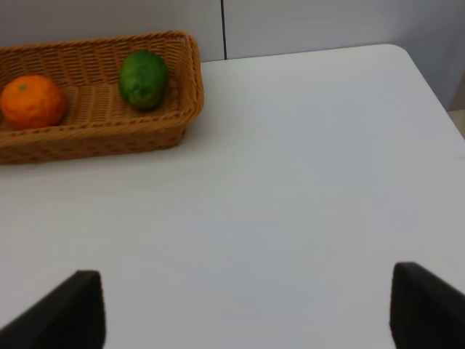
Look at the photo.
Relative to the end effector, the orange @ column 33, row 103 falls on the left.
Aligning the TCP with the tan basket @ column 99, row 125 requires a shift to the left.
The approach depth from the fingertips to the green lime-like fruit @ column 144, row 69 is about 40.0 cm.
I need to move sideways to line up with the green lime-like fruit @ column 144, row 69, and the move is 10.1 cm left.
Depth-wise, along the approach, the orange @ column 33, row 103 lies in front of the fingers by 37.5 cm.
